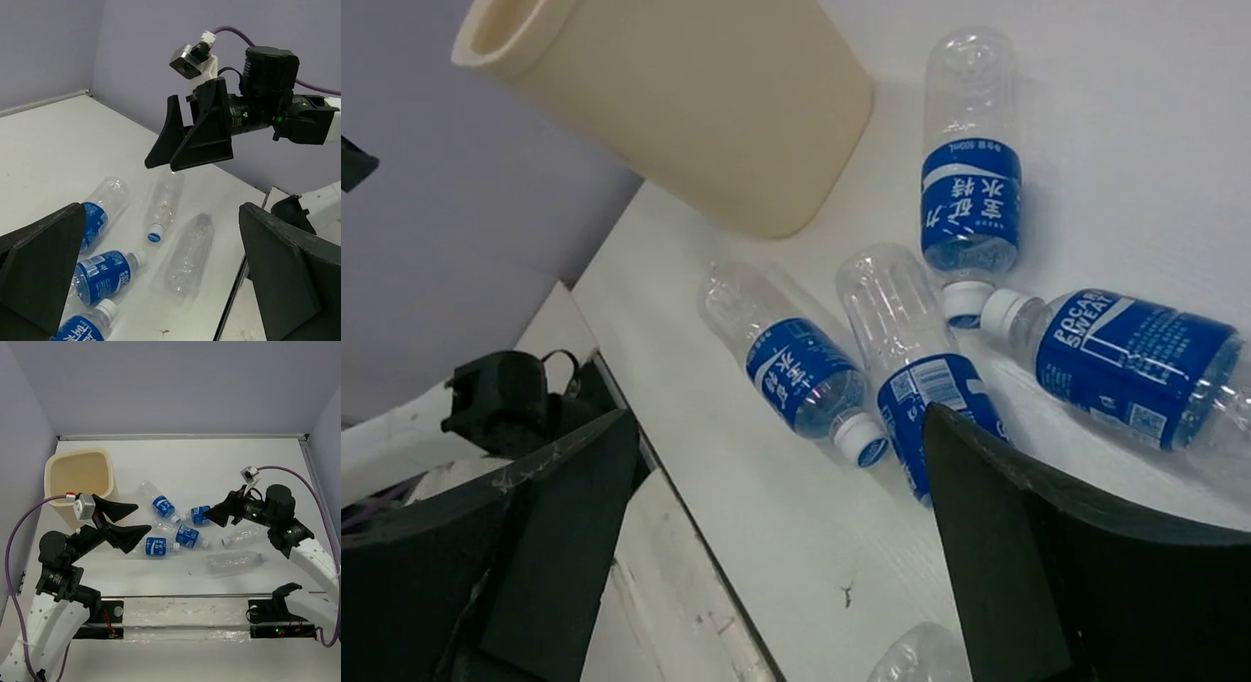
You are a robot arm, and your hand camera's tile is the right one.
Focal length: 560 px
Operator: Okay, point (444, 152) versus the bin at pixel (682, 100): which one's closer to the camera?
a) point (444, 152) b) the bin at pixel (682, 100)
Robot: b
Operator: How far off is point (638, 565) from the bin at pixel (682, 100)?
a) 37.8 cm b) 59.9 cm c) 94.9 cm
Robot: a
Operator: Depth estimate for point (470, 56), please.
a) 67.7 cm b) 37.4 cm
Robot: b
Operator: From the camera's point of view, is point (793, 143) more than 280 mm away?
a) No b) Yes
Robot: b
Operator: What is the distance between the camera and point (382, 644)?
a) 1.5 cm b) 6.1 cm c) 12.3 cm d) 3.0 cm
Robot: b
